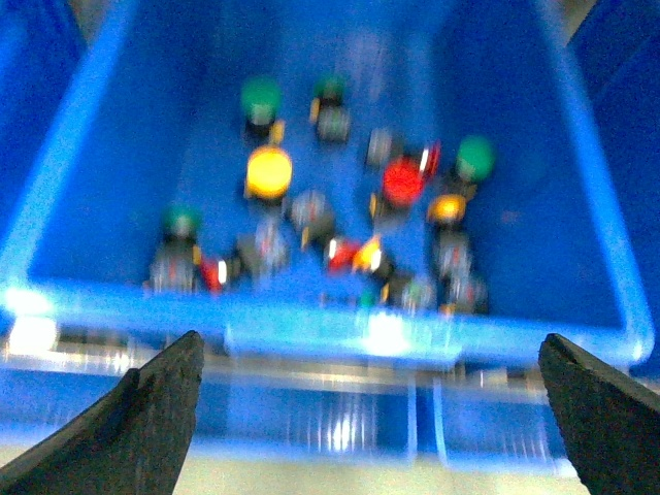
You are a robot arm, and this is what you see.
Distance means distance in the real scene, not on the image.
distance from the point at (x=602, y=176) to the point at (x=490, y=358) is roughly 15.8 cm
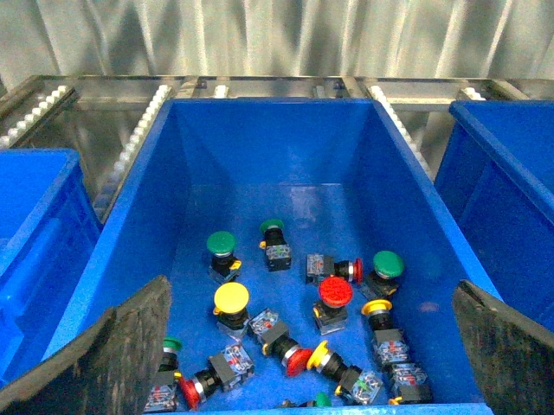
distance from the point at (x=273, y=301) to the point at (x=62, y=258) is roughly 26.4 cm
